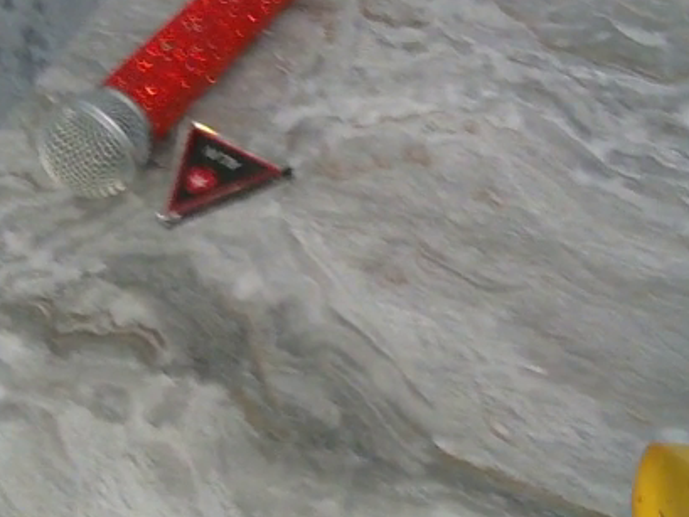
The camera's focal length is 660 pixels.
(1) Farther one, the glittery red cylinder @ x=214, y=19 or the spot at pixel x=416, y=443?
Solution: the glittery red cylinder @ x=214, y=19
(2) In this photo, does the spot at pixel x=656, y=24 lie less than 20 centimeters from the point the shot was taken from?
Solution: no
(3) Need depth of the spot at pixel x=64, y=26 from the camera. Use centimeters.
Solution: 48.2 centimeters
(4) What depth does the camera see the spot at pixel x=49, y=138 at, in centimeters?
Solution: 30.9 centimeters
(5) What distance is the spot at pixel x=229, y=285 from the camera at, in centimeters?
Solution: 28.6 centimeters
